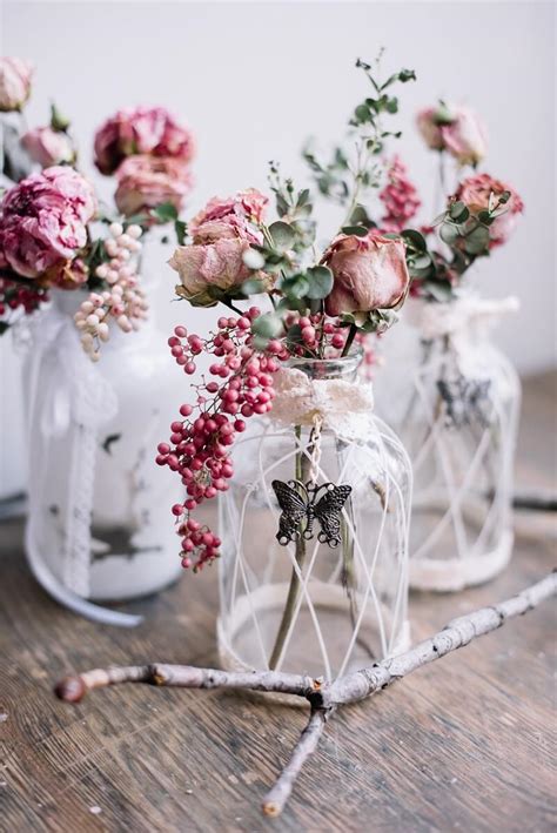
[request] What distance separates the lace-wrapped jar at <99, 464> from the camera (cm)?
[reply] Roughly 75.5 cm
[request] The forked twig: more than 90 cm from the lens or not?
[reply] No
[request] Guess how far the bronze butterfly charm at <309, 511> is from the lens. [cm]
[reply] Roughly 66.2 cm
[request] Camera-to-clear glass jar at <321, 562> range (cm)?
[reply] Roughly 73.4 cm
